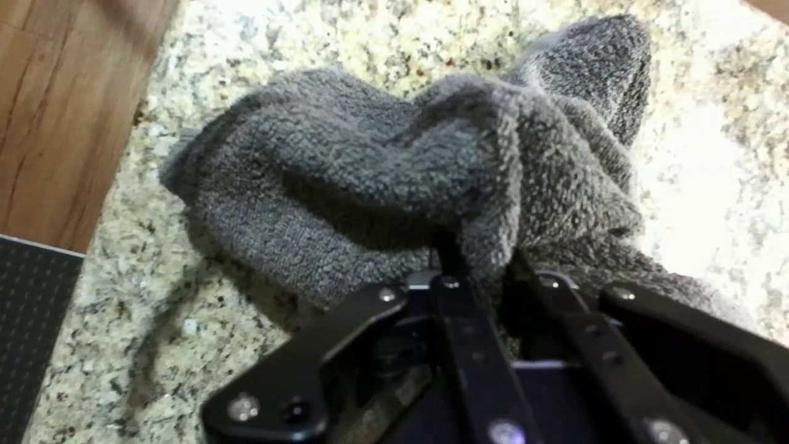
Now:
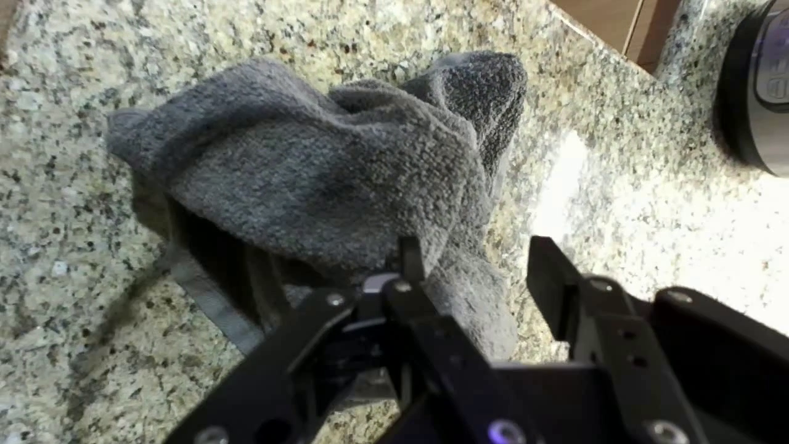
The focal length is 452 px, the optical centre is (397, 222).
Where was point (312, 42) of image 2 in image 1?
[450, 60]
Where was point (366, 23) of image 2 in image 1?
[509, 34]
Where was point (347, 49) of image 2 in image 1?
[490, 65]
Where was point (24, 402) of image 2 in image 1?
out of view
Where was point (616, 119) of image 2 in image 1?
out of view
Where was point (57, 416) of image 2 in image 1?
out of view
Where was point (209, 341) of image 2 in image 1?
hidden
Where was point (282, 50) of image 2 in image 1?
[419, 73]
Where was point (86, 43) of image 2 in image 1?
[221, 82]
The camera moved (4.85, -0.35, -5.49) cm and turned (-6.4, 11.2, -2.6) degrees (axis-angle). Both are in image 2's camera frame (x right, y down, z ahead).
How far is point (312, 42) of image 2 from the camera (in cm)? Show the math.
Match in image 1: (450, 60)
Lens distortion: small
With the camera's turn undone = (450, 60) rotated by (6.4, -11.2, 2.6) degrees = (370, 2)
Shift in x = 370 − 312 = 58 px
Pixels from centre = 370 − 397 = -27 px
Depth = (focal length × move right − pixels from centre × move ahead) ÷ shift = (452 × 4.85 − (-27) × (-5.49)) ÷ 58 = (2192.2 − 148.23) ÷ 58 = 2043.97 ÷ 58 = 35.2 cm
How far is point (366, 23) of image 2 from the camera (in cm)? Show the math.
Match in image 1: (509, 34)
Lens distortion: small
With the camera's turn undone = (509, 34) rotated by (6.4, -11.2, 2.6) degrees = (432, -18)
Shift in x = 432 − 366 = 66 px
Pixels from centre = 432 − 397 = 35 px
Depth = (focal length × move right − pixels from centre × move ahead) ÷ shift = (452 × 4.85 − 35 × (-5.49)) ÷ 66 = (2192.2 − (-192.15)) ÷ 66 = 2384.35 ÷ 66 = 36.1 cm
